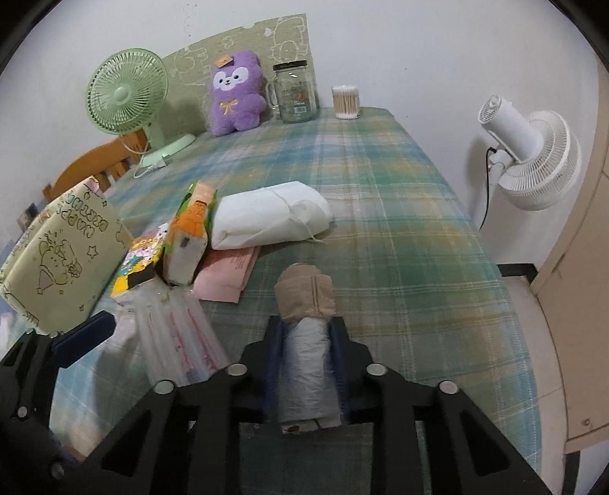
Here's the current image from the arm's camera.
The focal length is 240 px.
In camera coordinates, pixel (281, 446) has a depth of 8.4 centimeters.
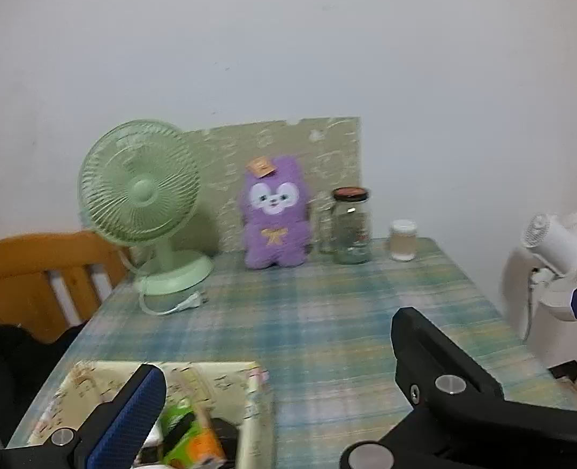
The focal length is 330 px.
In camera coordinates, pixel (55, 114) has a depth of 61.8 centimeters.
